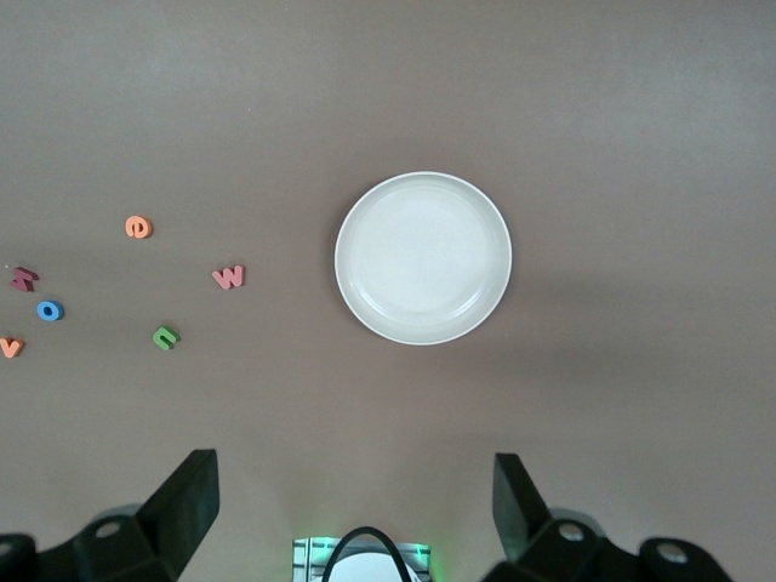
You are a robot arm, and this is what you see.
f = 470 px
The axial distance from the jaws to the plate at pixel [424, 245] is 15.2 inches.
To line the gripper up with the plate at pixel [424, 245], it needs to move 2.1 inches to the right.
